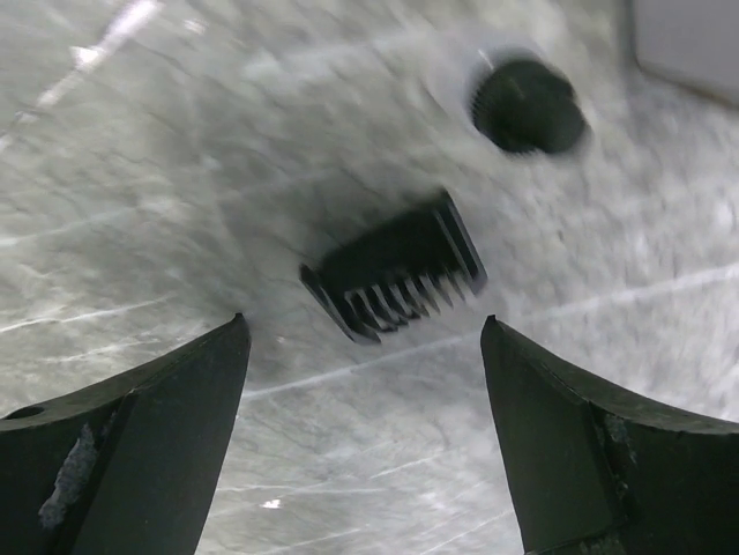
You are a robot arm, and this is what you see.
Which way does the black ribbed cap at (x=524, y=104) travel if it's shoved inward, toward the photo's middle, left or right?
left
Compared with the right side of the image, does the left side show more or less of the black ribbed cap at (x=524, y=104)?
less
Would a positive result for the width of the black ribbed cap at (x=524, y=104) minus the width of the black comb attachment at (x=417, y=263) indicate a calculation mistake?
yes
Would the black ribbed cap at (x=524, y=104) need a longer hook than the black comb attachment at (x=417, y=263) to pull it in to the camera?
no
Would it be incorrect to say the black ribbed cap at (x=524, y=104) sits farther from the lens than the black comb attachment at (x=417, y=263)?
yes
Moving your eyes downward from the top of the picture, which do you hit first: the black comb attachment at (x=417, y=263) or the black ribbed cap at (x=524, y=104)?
the black ribbed cap
